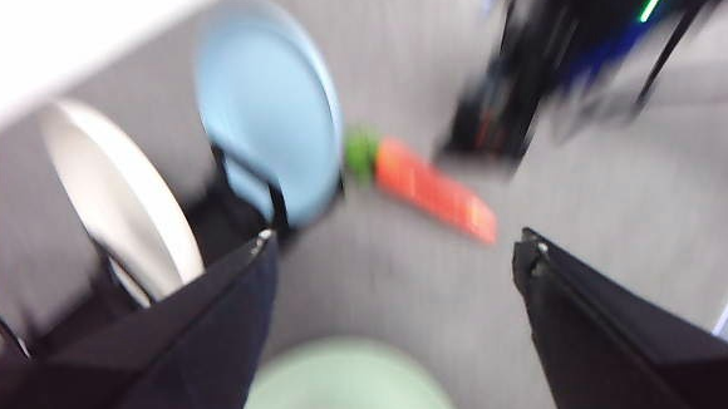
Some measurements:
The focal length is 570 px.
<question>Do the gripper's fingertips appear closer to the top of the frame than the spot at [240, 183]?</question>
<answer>no</answer>
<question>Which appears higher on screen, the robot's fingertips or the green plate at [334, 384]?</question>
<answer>the robot's fingertips</answer>
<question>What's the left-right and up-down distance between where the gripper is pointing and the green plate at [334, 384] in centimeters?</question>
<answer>5.2 to the left, 28.1 down</answer>
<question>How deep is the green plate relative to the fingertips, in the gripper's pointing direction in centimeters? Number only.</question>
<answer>24.8</answer>
